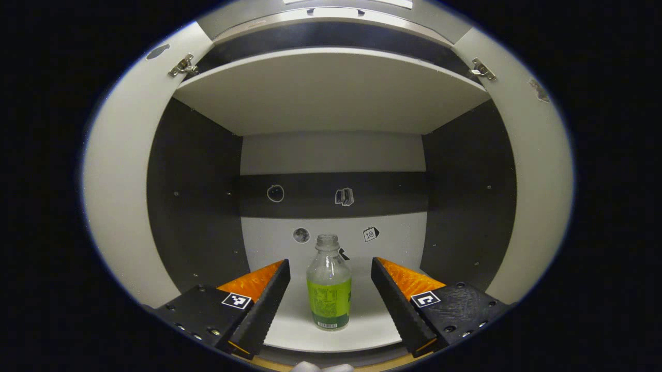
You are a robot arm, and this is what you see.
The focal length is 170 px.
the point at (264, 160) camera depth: 14.7 inches
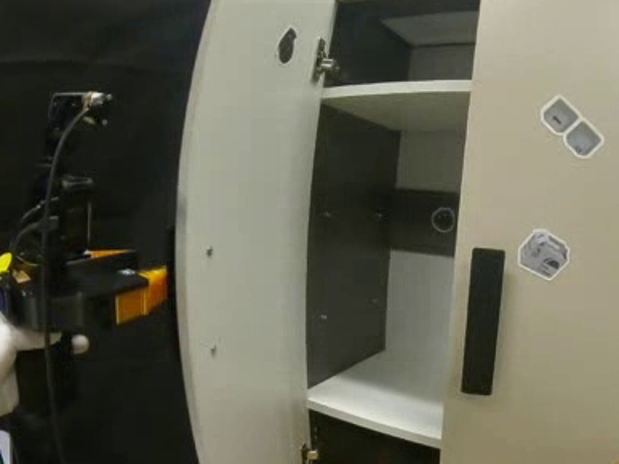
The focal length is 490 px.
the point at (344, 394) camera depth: 26.2 inches
